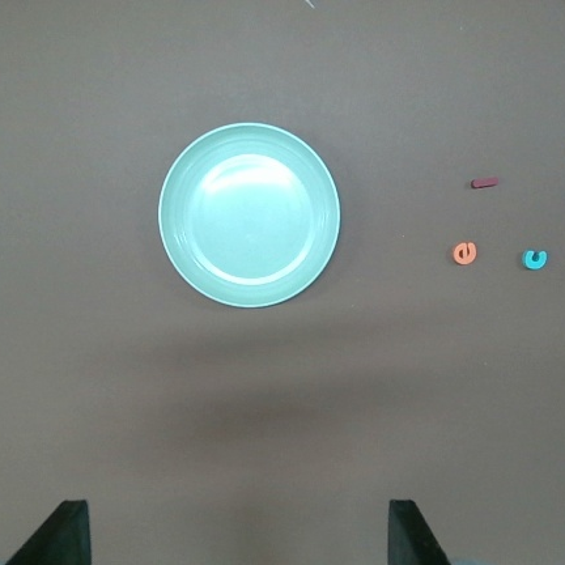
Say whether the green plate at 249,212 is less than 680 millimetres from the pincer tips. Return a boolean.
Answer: true
